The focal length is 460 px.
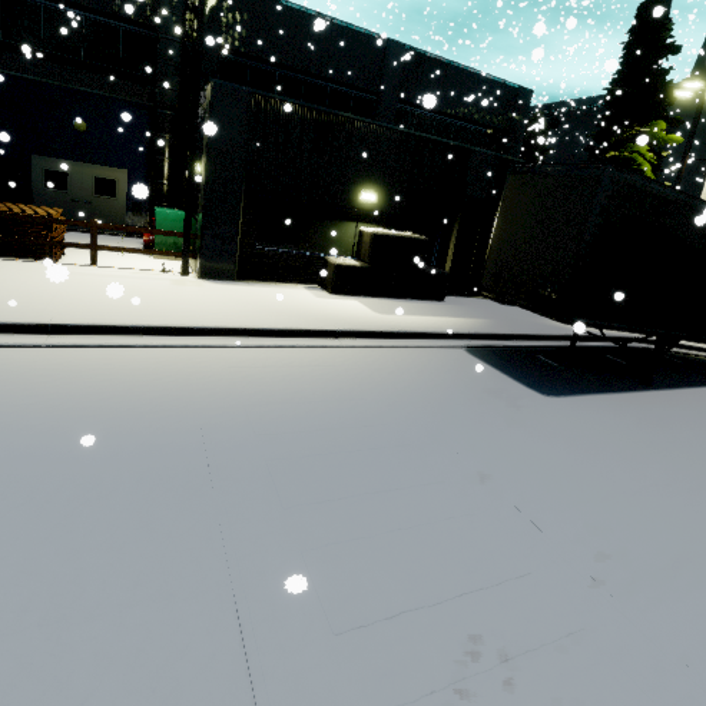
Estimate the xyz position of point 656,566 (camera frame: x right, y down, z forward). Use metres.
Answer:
(2.96, 2.06, 4.43)

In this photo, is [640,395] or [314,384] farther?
[640,395]

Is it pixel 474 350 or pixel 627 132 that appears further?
pixel 627 132

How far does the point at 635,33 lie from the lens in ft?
65.1

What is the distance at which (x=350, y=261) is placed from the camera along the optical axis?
13.2 meters

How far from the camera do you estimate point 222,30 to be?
17376mm

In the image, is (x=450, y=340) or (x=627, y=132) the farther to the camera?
(x=627, y=132)

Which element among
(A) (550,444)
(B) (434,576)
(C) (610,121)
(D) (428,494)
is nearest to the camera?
(B) (434,576)

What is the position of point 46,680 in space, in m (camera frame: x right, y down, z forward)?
(-1.74, 1.87, 2.97)

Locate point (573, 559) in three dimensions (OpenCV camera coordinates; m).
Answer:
(2.12, 1.95, 4.40)

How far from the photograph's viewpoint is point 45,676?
9.80 feet

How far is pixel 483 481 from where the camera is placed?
17.9 feet

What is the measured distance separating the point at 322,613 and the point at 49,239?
475 inches

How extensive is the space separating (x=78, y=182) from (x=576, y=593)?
20285mm

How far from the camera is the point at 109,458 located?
16.4 feet

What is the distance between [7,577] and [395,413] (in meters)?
4.58

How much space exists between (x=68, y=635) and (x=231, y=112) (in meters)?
11.4

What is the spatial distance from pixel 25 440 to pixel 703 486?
8.23 m

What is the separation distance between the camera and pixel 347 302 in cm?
1241

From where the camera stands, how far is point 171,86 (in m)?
16.5

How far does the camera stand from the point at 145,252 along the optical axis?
1246 centimetres

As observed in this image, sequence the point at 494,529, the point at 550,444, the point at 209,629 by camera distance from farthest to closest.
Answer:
the point at 550,444, the point at 494,529, the point at 209,629

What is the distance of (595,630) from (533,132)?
4697cm
